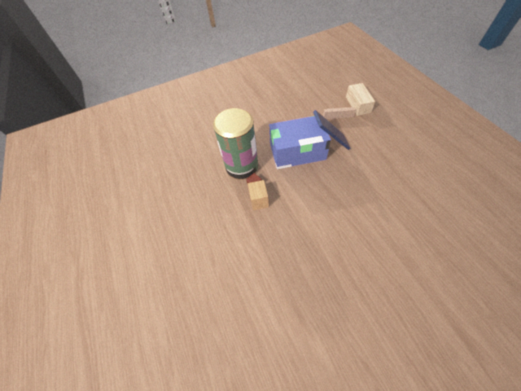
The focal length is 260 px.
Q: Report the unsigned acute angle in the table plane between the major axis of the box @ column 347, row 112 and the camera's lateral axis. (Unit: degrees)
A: 2
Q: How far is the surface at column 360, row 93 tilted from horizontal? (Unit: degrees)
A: 1
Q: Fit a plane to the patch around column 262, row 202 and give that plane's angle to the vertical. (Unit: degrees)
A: 0
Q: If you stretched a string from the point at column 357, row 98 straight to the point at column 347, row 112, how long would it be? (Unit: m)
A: 0.039
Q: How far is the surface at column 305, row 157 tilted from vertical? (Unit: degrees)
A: 0
